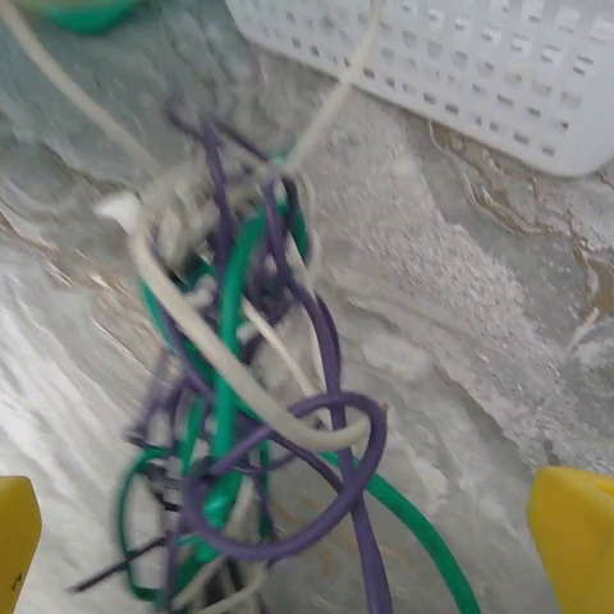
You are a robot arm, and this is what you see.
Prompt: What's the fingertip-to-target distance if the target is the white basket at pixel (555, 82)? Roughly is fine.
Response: 16 cm

